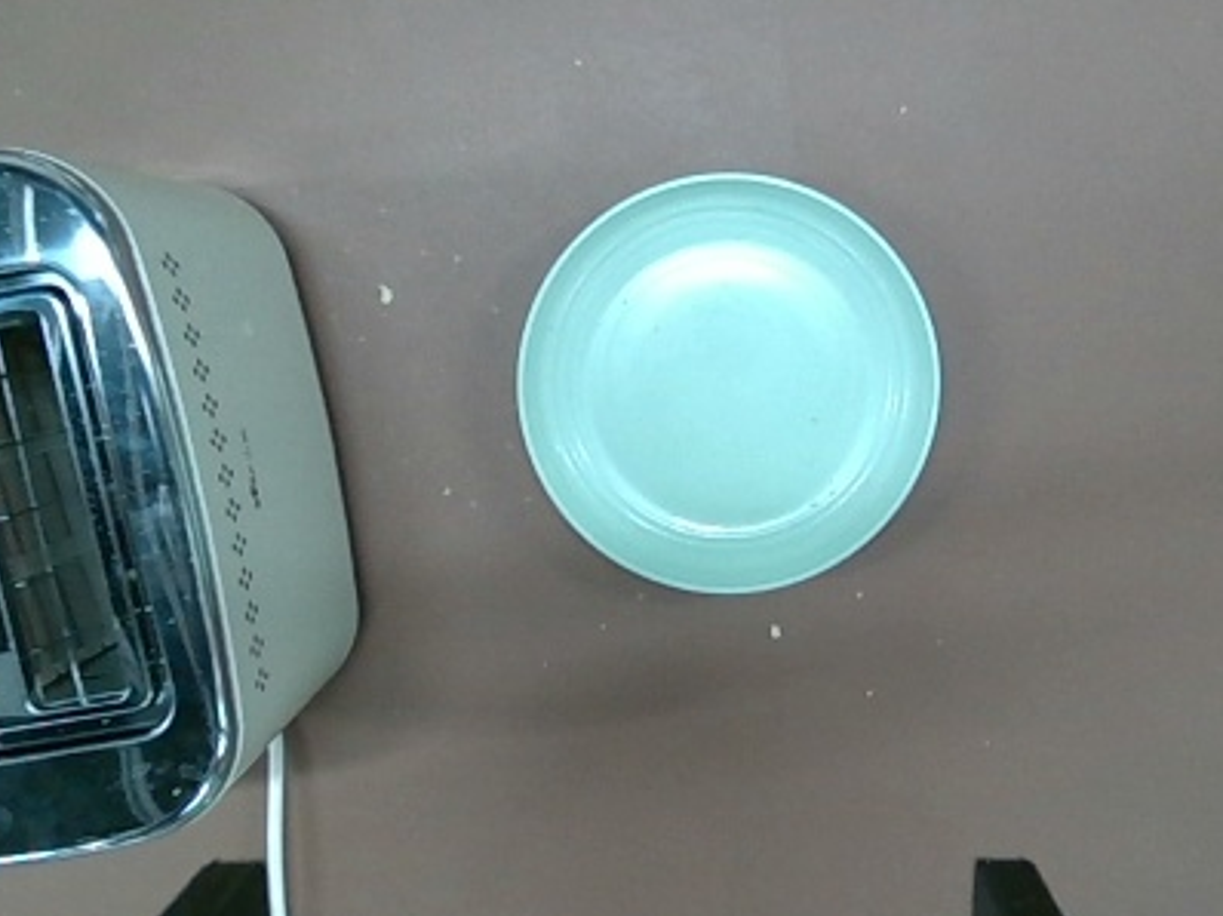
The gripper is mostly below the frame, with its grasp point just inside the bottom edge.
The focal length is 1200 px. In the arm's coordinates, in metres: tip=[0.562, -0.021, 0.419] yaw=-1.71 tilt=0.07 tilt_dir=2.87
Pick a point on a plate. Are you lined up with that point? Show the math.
Plate: at (729, 345)
Going straight down, the gripper lands at: (687, 429)
Offset right in the picture ~ 0.021 m
Offset up in the picture ~ 0.040 m
Picture right, in the arm's axes = (cos(yaw), sin(yaw)) = (cos(-1.71), sin(-1.71)) = (-0.139, -0.990)
Picture up, in the arm's axes = (-sin(yaw), cos(yaw)) = (0.990, -0.139)
Move = offset right * picture right + offset up * picture up = 0.021 * (-0.139, -0.990) + 0.040 * (0.990, -0.139) = (0.037, -0.026) m
New position = tip + move = (0.562, -0.021) + (0.037, -0.026) = (0.599, -0.047) m
Distance to move = sqrt(0.037**2 + (-0.026)**2) = 0.045 m
Lined up (within 0.02 m)? 0.045 >= 0.02, so no
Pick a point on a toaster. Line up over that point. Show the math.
Toaster: at (87, 330)
Going straight down, the gripper lands at: (687, 429)
Offset right in the picture ~ -0.198 m
Offset up in the picture ~ 0.064 m
Picture right, in the arm's axes = (cos(yaw), sin(yaw)) = (cos(-1.71), sin(-1.71)) = (-0.139, -0.990)
Picture up, in the arm's axes = (-sin(yaw), cos(yaw)) = (0.990, -0.139)
Move = offset right * picture right + offset up * picture up = -0.198 * (-0.139, -0.990) + 0.064 * (0.990, -0.139) = (0.091, 0.187) m
New position = tip + move = (0.562, -0.021) + (0.091, 0.187) = (0.653, 0.166) m
Distance to move = sqrt(0.091**2 + 0.187**2) = 0.208 m
Lined up to begin with (within 0.02 m)? 0.208 >= 0.02, so no
